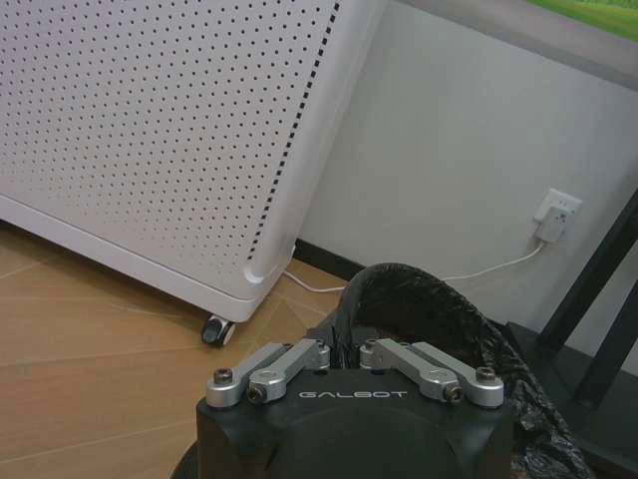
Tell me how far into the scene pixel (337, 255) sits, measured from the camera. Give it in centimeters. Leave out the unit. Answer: 107.3
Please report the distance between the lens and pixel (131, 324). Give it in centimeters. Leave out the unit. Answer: 60.9
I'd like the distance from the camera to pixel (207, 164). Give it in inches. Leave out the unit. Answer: 21.7
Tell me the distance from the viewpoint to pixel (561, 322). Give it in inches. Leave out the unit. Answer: 35.8
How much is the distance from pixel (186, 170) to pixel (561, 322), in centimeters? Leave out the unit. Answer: 87.7
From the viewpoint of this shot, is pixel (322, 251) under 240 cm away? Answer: yes
